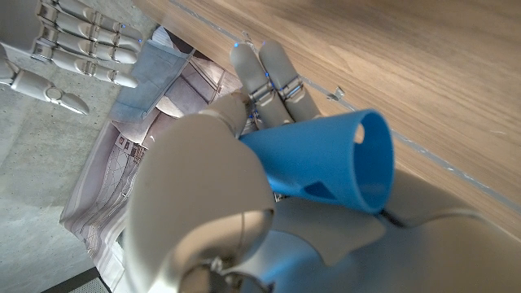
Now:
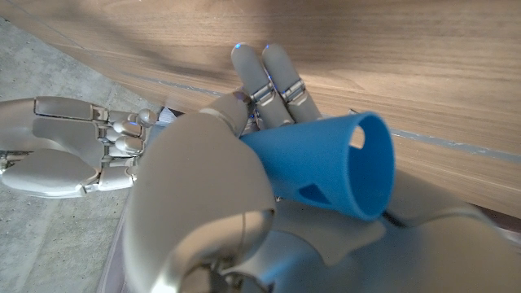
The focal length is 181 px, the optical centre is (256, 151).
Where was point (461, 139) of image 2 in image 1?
[412, 138]
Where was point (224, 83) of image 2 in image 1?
[231, 22]
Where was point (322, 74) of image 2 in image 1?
[322, 46]
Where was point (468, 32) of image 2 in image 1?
[433, 50]
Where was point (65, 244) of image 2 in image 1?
[42, 140]
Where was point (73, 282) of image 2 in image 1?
[50, 177]
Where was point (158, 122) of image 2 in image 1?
[150, 40]
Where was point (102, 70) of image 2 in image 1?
out of view
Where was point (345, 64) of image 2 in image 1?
[342, 44]
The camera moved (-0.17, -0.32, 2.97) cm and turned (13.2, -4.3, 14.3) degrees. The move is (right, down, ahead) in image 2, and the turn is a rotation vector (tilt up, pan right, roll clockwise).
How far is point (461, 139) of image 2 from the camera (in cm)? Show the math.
Match in image 1: (412, 138)
Lens distortion: small
With the camera's turn undone = (412, 138) rotated by (-13.2, 4.3, -14.3) degrees = (431, 138)
Disparity in x = 431 - 461 = -30 px
Pixels from centre = 431 - 256 = 175 px
Depth = (focal length * move right - pixels from centre * move ahead) / disparity = (181 * (-0.17) - 175 * 2.97) / (-30) = (-30.77 - 519.75) / (-30) = -550.52 / (-30) = 18.4 cm
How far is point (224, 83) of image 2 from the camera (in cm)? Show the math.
Match in image 1: (231, 22)
Lens distortion: small, but non-square pixels can throw off triangulation
Depth ≈ 29.4 cm
